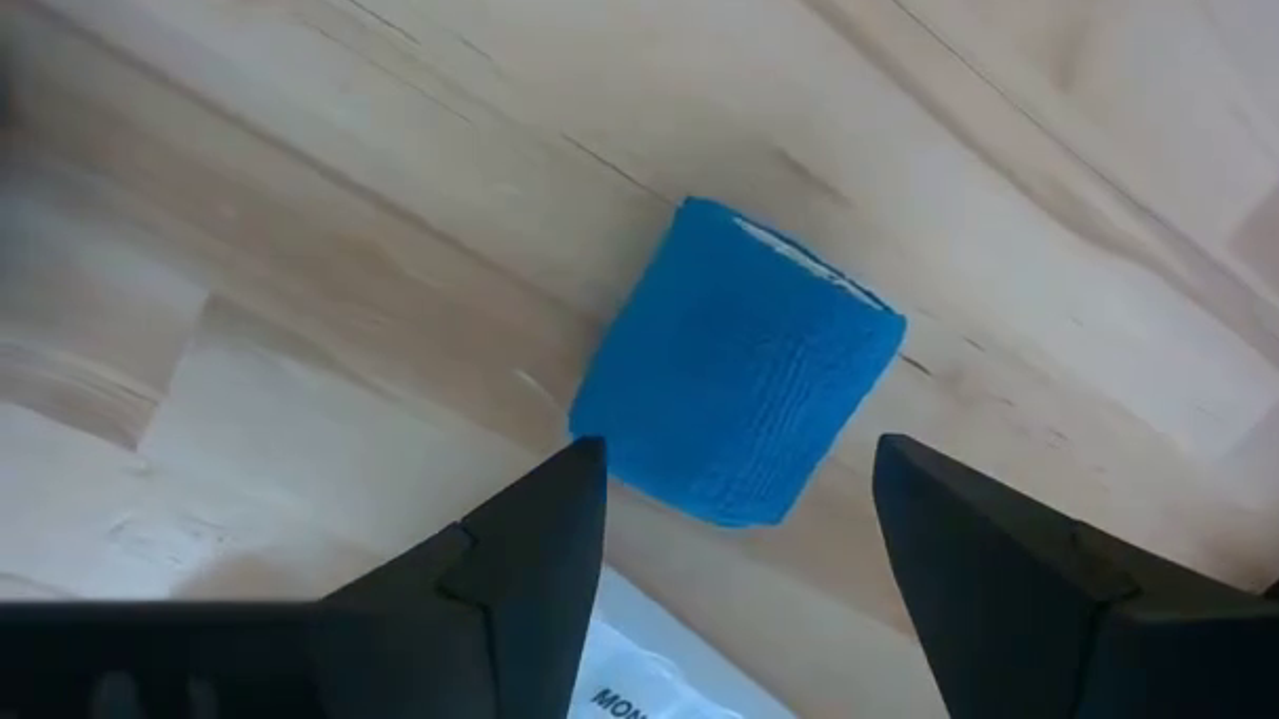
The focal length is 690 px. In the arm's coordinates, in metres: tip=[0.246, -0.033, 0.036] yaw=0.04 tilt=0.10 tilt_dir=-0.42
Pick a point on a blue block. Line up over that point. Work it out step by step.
Blue block: at (738, 361)
Where the gripper would land: (725, 406)
Error right in the image ~ 0.003 m
Error up in the image ~ 0.008 m
Image right, in the arm's axes = (cos(yaw), sin(yaw)) = (cos(0.04), sin(0.04)) = (0.999, 0.040)
Image up, in the arm's axes = (-sin(yaw), cos(yaw)) = (-0.040, 0.999)
Move = error right * image right + error up * image up = 0.003 * (0.999, 0.040) + 0.008 * (-0.040, 0.999) = (0.003, 0.008) m
Target = tip + move = (0.246, -0.033) + (0.003, 0.008) = (0.249, -0.025) m
Length of the move = sqrt(0.003**2 + 0.008**2) = 0.009 m
Already lined up (within 0.02 m)? 0.009 < 0.02, so yes
